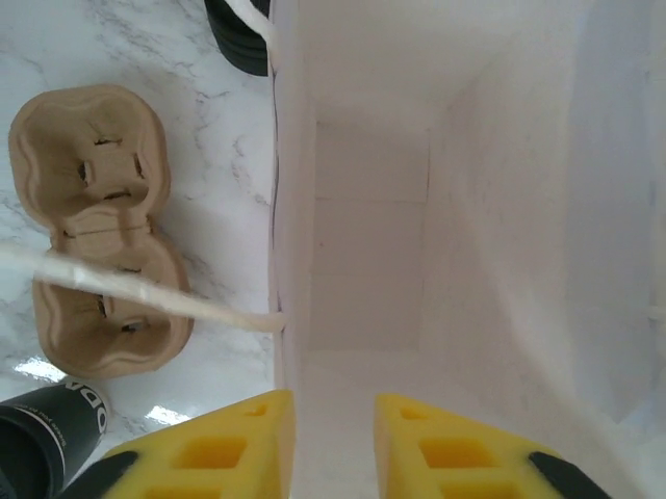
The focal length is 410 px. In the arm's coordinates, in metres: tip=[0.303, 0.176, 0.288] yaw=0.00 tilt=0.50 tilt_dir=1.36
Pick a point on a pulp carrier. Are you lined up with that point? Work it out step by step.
Pulp carrier: at (95, 230)
Where the gripper would land: (300, 312)
Gap right in the image ~ -0.152 m
Gap up in the image ~ 0.064 m
Image right, in the arm's axes = (cos(yaw), sin(yaw)) = (cos(0.00), sin(0.00)) = (1.000, 0.000)
Image up, in the arm's axes = (-sin(yaw), cos(yaw)) = (0.000, 1.000)
Move = gap right * image right + gap up * image up = -0.152 * (1.000, 0.000) + 0.064 * (0.000, 1.000) = (-0.152, 0.064) m
Goal = tip + move = (0.303, 0.176) + (-0.152, 0.064) = (0.151, 0.240) m
Distance to move = sqrt((-0.152)**2 + 0.064**2) = 0.165 m
Lined up (within 0.02 m)? 0.165 >= 0.02, so no
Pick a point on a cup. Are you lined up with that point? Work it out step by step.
Cup: at (51, 440)
Where the gripper would land: (300, 312)
Gap right in the image ~ -0.156 m
Gap up in the image ~ -0.070 m
Image right, in the arm's axes = (cos(yaw), sin(yaw)) = (cos(0.00), sin(0.00)) = (1.000, 0.000)
Image up, in the arm's axes = (-sin(yaw), cos(yaw)) = (0.000, 1.000)
Move = gap right * image right + gap up * image up = -0.156 * (1.000, 0.000) + (-0.070) * (0.000, 1.000) = (-0.156, -0.070) m
Goal = tip + move = (0.303, 0.176) + (-0.156, -0.070) = (0.147, 0.106) m
Distance to move = sqrt((-0.156)**2 + (-0.070)**2) = 0.171 m
Lined up (within 0.02 m)? 0.171 >= 0.02, so no
